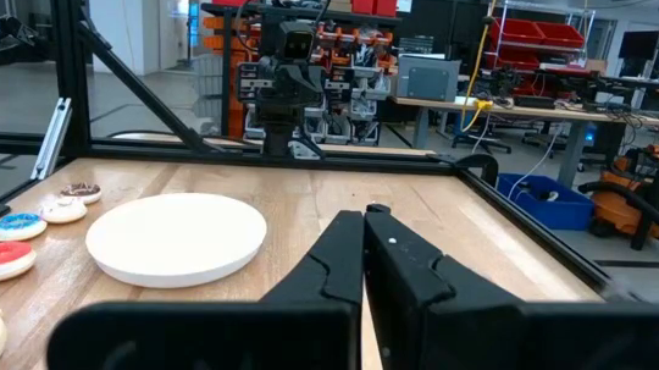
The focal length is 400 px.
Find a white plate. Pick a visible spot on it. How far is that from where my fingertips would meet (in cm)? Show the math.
Where the fingertips would meet: pixel (361, 219), depth ≈ 10.9 cm
White plate: pixel (172, 241), depth ≈ 44.6 cm
Ahead = object depth - fingertip depth = 44.6 - 10.9 = 33.7 cm
Right of the fingertips ≈ -18.0 cm
Down from the fingertips ≈ 8.2 cm
Distance = sqrt(ahead^2 + right^2 + down^2) = sqrt(33.7^2 + (-18.0)^2 + 8.2^2) = 39.1 cm
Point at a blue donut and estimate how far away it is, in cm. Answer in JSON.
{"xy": [18, 221], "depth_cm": 44.2}
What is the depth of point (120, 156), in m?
0.705
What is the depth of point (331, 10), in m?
2.138
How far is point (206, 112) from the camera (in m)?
2.555
